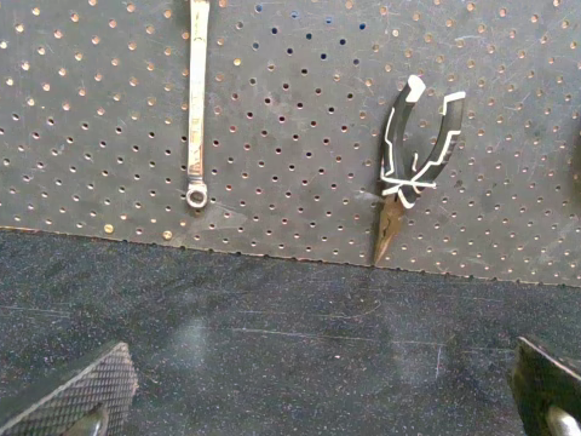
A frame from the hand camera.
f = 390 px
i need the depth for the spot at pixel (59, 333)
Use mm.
Approx. 275 mm.
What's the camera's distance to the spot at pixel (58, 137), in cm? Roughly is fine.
Approx. 33 cm.
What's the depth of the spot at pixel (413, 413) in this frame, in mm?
Approx. 252 mm.
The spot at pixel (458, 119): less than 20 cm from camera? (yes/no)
No.
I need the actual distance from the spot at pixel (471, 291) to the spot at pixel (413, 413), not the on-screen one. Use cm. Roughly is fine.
Approx. 16 cm.
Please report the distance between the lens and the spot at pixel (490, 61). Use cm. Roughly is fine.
Approx. 30 cm.
